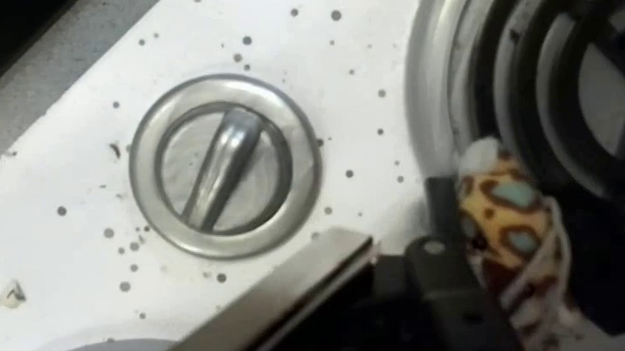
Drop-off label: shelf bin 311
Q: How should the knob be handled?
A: Grip its raised bar and twist gently.
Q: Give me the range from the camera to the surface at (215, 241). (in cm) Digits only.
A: 18.7
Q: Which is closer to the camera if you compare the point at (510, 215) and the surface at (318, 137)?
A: point at (510, 215)
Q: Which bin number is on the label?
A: Bin 311
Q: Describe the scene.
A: A white speckled stovetop has a round silver knob and a dark coil burner at the right. An orange and brown spotted item with bluish patches lies by the burner. Dark and metallic gripper parts reach in from the bottom.
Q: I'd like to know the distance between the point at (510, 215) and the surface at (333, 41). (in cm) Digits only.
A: 7.7
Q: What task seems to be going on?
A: The gripper seems to be picking up or placing a spotted item at the stove burner.
